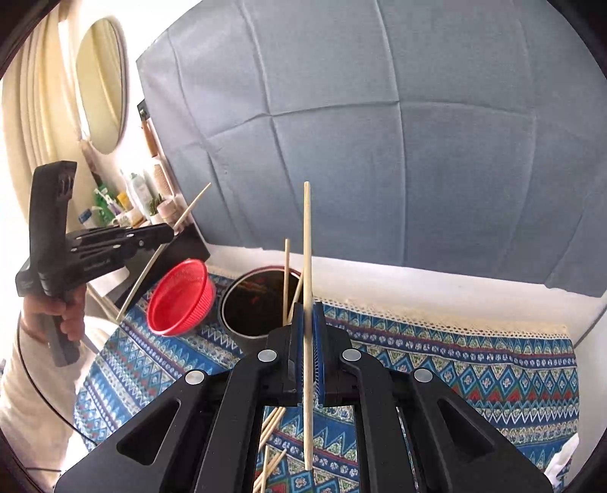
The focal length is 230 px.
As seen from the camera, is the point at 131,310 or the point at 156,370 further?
the point at 131,310

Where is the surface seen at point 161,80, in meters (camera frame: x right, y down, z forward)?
(-0.336, -0.409, 0.362)

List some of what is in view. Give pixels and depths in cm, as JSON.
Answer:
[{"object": "holder", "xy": [258, 307], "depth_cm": 29.7}]

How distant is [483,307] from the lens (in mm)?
326

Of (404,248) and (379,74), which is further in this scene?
(404,248)

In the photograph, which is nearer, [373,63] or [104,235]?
[104,235]

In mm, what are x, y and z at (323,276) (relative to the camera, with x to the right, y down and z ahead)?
(43, 50, 491)

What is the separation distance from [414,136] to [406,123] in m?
0.02

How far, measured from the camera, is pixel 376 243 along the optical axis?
42.9 centimetres

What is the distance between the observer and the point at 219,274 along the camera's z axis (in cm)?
56.0

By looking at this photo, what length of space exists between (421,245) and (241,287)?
1.031 ft

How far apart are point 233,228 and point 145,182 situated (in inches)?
16.02

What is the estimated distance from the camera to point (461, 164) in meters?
0.26

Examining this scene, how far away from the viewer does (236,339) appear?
0.713 ft

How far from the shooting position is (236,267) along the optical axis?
58.7 cm

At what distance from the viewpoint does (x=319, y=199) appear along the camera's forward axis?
1.377 feet

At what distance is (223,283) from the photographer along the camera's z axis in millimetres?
522

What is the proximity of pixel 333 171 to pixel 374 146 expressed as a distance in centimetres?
8.3
